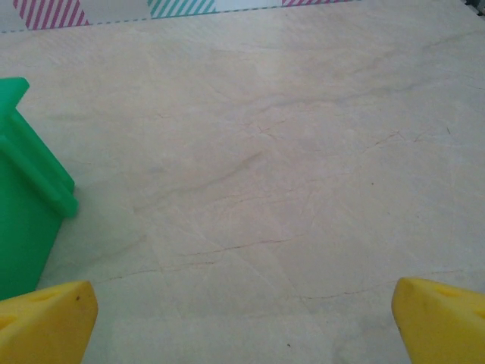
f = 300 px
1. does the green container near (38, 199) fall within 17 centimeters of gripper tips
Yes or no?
Yes.
